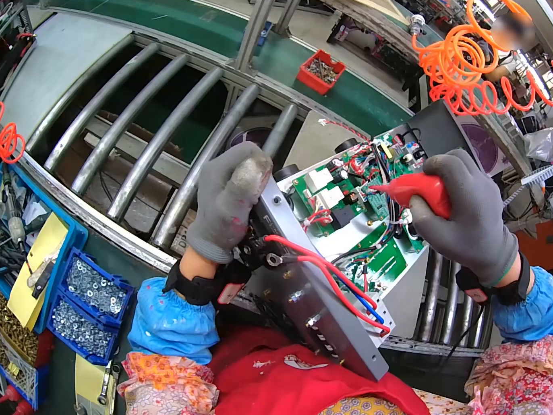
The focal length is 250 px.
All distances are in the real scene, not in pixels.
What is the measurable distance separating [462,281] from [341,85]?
898 mm

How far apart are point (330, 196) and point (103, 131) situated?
0.943 m

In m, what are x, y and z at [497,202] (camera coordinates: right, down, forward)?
(0.206, -0.002, 0.163)

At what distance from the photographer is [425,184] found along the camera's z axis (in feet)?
0.690

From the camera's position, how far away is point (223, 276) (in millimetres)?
286

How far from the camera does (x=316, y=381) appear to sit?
20.6cm

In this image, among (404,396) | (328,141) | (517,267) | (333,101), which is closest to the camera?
(517,267)

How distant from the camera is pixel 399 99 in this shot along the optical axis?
102.2 cm

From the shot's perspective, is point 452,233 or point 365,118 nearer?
point 452,233

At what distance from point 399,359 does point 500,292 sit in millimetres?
1773

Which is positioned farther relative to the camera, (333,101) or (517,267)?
(333,101)

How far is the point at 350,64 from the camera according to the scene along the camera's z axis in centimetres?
98.1

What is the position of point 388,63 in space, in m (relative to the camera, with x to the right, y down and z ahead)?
(0.570, -0.766, 1.048)

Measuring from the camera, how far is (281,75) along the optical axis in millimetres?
839

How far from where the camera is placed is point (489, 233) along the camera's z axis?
162mm

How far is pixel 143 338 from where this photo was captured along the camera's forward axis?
0.226 m

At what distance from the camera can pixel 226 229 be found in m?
0.217

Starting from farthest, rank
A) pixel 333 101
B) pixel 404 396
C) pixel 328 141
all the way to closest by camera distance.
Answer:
pixel 333 101, pixel 328 141, pixel 404 396

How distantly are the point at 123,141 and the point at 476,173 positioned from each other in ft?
3.252

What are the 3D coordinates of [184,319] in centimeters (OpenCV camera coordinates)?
(-10.4, 12.4, 24.1)

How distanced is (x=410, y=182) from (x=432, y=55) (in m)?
0.354

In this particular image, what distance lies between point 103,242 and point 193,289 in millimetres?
374
